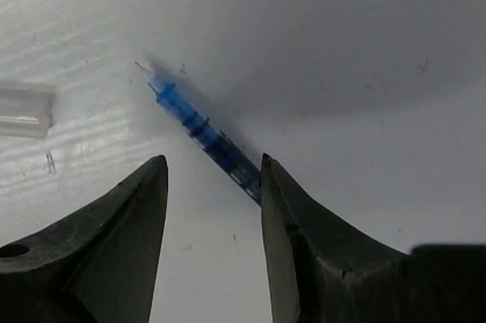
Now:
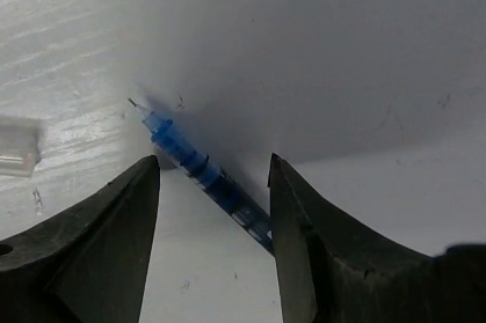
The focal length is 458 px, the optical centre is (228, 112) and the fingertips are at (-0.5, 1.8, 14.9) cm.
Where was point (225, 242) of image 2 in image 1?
[224, 203]
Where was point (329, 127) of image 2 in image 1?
[318, 90]
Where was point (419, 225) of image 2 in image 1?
[403, 188]
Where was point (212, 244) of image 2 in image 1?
[212, 205]
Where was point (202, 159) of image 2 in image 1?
[203, 120]
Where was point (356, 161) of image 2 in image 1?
[343, 123]
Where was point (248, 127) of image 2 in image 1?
[244, 91]
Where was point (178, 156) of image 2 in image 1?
[180, 117]
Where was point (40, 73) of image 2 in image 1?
[55, 41]
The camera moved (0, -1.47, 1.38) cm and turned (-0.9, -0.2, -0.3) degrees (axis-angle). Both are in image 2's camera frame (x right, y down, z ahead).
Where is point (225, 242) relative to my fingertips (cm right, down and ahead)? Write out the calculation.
Same point in image 1: (224, 203)
Lens distortion: small
With the camera's turn undone = (224, 203) rotated by (0.9, 0.2, 0.3) degrees = (225, 196)
Disparity in y = 196 - 242 = -46 px
Pixels from centre = 196 - 112 = 84 px
Depth = (focal length * move down - pixels from centre * move ahead) / disparity = (458 * (-1.47) - 84 * 1.38) / (-46) = (-673.26 - 115.92) / (-46) = -789.18 / (-46) = 17.2 cm
Right of the camera = (x - centre x) * depth / focal length = (225 - 228) * 17.2 / 458 = -0.1 cm
Down from the camera = (y - centre y) * depth / focal length = (242 - 112) * 17.2 / 458 = 4.9 cm
From the fingertips = (right, down, depth) - fingertips = (-0.1, 4.9, 17.2) - (-0.5, 1.8, 14.9) = (0.4, 3.1, 2.3) cm
Between the fingers? no
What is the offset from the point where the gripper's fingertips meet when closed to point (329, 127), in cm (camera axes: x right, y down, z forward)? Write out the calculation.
Same point in image 1: (318, 90)
Lens distortion: small
With the camera's turn undone = (318, 90) rotated by (0.9, 0.2, 0.3) degrees = (320, 83)
Disparity in y = 83 - 127 = -44 px
Pixels from centre = 83 - 112 = -29 px
Depth = (focal length * move down - pixels from centre * move ahead) / disparity = (458 * (-1.47) - (-29) * 1.38) / (-44) = (-673.26 - (-40.02)) / (-44) = -633.24 / (-44) = 14.4 cm
Right of the camera = (x - centre x) * depth / focal length = (329 - 228) * 14.4 / 458 = 3.2 cm
Down from the camera = (y - centre y) * depth / focal length = (127 - 112) * 14.4 / 458 = 0.5 cm
From the fingertips = (right, down, depth) - fingertips = (3.2, 0.5, 14.4) - (-0.5, 1.8, 14.9) = (3.7, -1.3, -0.5) cm
Between the fingers? maybe
